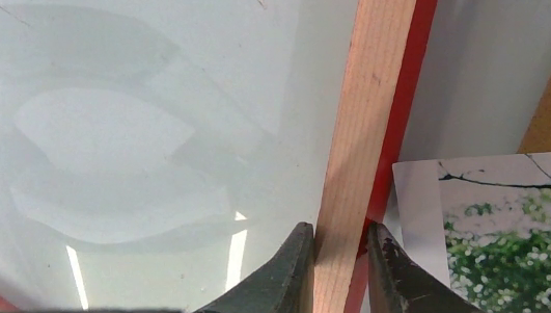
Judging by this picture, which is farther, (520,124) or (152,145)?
(152,145)

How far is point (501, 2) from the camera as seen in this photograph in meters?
0.11

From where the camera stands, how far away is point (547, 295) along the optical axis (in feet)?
0.38

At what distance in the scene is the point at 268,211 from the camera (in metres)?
0.18

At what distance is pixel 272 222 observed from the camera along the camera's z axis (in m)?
0.18

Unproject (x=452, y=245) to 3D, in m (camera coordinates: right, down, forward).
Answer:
(0.055, 0.028, 0.132)

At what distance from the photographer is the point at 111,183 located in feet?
0.75

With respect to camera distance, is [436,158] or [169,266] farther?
[169,266]

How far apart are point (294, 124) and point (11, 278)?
0.25 metres

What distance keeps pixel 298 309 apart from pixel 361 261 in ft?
0.25

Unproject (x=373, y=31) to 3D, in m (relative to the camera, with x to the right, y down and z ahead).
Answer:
(0.028, -0.036, 0.127)

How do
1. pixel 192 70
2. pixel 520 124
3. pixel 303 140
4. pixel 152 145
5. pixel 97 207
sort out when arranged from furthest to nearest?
pixel 97 207, pixel 152 145, pixel 192 70, pixel 303 140, pixel 520 124

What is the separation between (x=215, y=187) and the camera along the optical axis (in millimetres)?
190

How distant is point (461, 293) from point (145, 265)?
0.512 feet

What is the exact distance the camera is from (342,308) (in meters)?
0.15

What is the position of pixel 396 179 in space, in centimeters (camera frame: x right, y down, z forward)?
(3.9, 0.7, 13.8)

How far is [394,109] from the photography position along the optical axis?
13.0 cm

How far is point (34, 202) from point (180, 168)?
12.3cm

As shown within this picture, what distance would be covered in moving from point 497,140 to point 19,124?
245 mm

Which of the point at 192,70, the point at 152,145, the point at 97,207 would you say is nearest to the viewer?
the point at 192,70

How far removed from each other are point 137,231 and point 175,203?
0.03 meters

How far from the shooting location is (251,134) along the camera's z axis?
17.2 centimetres
